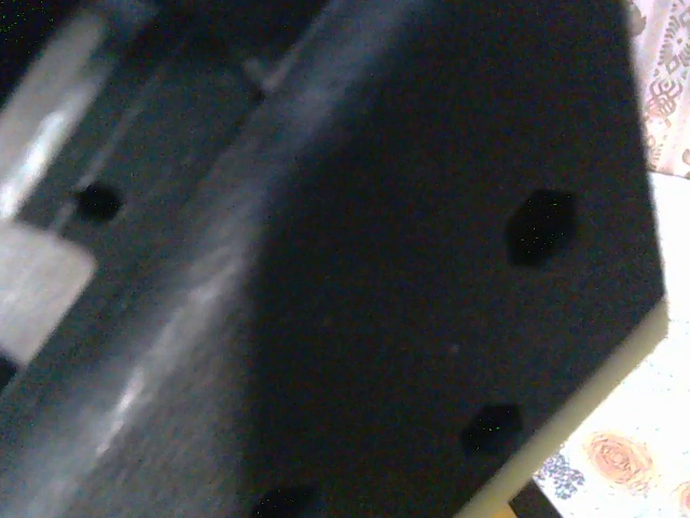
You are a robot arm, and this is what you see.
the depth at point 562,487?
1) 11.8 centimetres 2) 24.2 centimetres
2) 24.2 centimetres
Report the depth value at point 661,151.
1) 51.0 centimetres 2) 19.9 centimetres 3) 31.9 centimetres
1) 51.0 centimetres
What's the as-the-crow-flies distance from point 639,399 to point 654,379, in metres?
0.024 metres
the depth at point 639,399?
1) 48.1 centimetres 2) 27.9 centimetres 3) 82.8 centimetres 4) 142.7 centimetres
2) 27.9 centimetres
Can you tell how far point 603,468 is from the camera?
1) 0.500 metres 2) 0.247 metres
2) 0.247 metres
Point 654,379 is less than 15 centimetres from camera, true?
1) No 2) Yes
1) No
